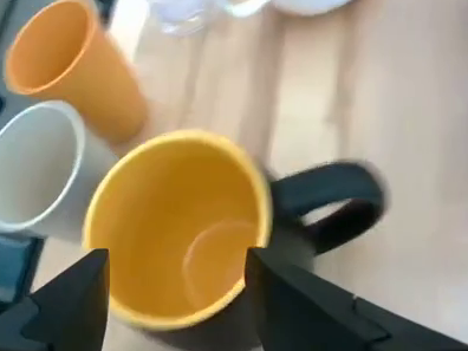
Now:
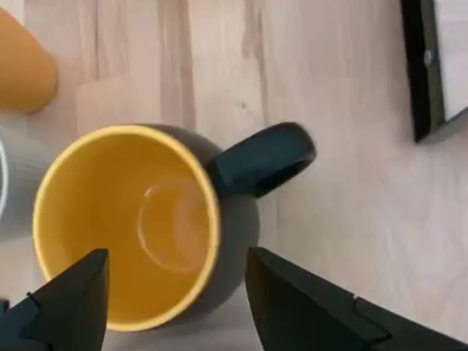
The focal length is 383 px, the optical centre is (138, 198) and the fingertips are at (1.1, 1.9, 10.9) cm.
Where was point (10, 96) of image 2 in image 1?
[101, 118]
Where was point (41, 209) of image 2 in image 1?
[96, 207]
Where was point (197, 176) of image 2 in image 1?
[257, 195]
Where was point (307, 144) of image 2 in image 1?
[376, 190]
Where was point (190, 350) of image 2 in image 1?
out of view
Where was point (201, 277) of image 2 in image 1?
[226, 296]
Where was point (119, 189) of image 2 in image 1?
[176, 214]
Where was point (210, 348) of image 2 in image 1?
out of view
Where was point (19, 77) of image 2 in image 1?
[113, 104]
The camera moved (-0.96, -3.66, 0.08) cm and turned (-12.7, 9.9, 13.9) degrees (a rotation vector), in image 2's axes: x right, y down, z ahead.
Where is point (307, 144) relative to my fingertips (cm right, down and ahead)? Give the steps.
In image 1: (376, 190)
Lens distortion: small
With the camera's turn undone = (376, 190) rotated by (12.7, -9.9, -13.9) degrees = (283, 61)
Parallax in y = 61 - 144 = -83 px
Pixels from centre = 61 - 198 = -137 px
Depth = (focal length × move down - pixels from centre × move ahead) / parallax = (383 × (-3.66) - (-137) × 0.08) / (-83) = (-1401.78 - (-10.96)) / (-83) = -1390.82 / (-83) = 16.8 cm
Right of the camera = (x - centre x) × depth / focal length = (307 - 138) × 16.8 / 383 = 7.4 cm
Down from the camera = (y - centre y) × depth / focal length = (144 - 198) × 16.8 / 383 = -2.4 cm
Offset = (right, down, depth) - fingertips = (7.4, -2.4, 16.8) - (1.1, 1.9, 10.9) = (6.3, -4.3, 5.9) cm
Is that point where the fingertips would close? no
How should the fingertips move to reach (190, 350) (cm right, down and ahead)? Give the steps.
In image 1: out of view, so can't triangulate
Depth by eye ≈ 20.3 cm
Right of the camera = (x - centre x) × depth / focal length = (190 - 138) × 20.3 / 383 = 2.8 cm
Down from the camera = (y - centre y) × depth / focal length = (350 - 198) × 20.3 / 383 = 8.1 cm
Offset = (right, down, depth) - fingertips = (2.8, 8.1, 20.3) - (1.1, 1.9, 10.9) = (1.7, 6.2, 9.4) cm
Is that point where the fingertips would close? no
